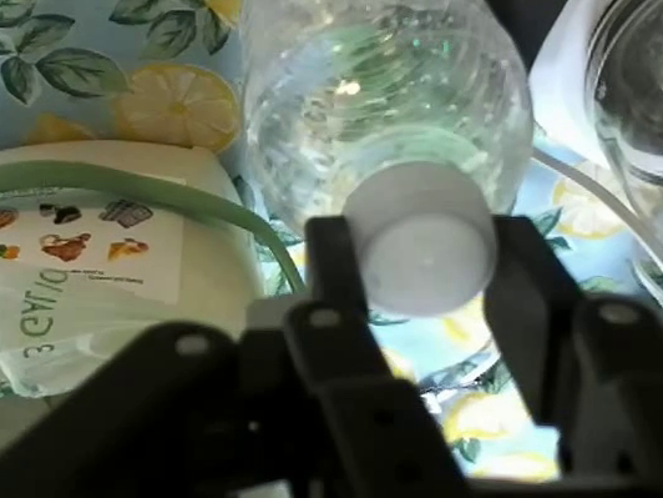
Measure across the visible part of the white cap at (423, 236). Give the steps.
Physical size ≈ 2.9 cm
Opposite edges: (403, 164), (445, 314)
Size in the image = √((445 − 403)² + (314 − 164)²) = 156 px
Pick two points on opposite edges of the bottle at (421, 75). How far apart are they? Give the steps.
Physical size ≈ 6.5 cm
Opposite edges: (244, 79), (524, 73)
Size in the image = √((524 − 244)² + (79 − 73)²) = 280 px
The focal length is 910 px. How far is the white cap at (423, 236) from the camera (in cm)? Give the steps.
Distance from the camera = focal length × physical size / size in the image = 910 × 2.9 / 156 = 16.9 cm
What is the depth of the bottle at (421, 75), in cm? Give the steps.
Distance from the camera = focal length × physical size / size in the image = 910 × 6.5 / 280 = 21.1 cm
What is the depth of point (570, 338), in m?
0.127
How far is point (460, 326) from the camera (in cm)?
67.5
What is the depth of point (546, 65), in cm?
49.5
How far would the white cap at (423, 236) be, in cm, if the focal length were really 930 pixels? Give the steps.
Distance from the camera = focal length × physical size / size in the image = 930 × 2.9 / 156 = 17.3 cm
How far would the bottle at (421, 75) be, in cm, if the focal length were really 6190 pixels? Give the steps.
Distance from the camera = focal length × physical size / size in the image = 6190 × 6.5 / 280 = 143.7 cm
